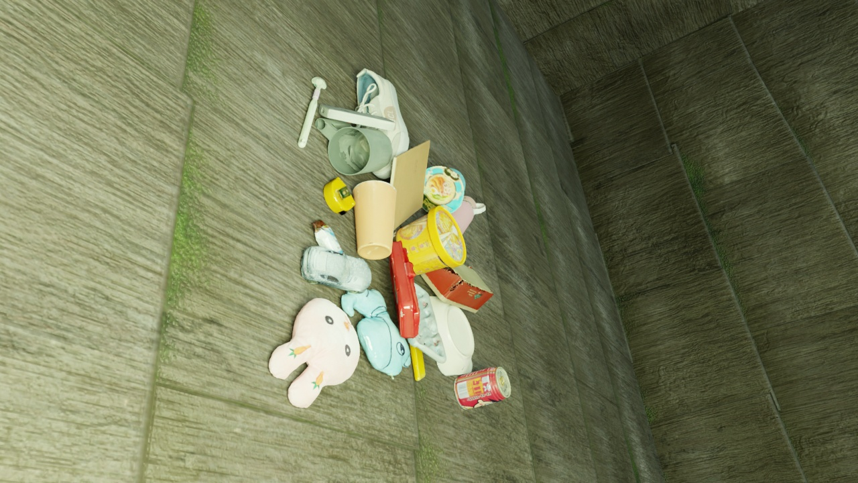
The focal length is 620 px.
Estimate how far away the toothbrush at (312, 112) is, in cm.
106.4
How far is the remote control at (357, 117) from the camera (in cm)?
111.2
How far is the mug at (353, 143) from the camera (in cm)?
111.1
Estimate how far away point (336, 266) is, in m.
0.904
